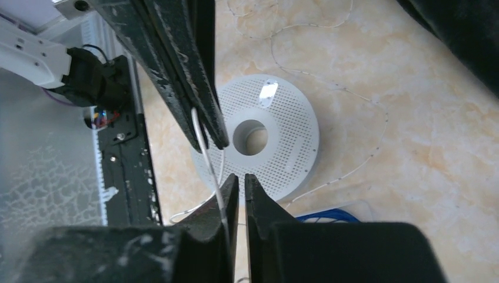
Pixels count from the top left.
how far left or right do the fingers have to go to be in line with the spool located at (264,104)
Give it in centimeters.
right 2.7 cm
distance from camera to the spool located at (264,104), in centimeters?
~38.1 cm
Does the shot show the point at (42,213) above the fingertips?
no
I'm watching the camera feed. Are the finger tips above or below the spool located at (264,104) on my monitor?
below
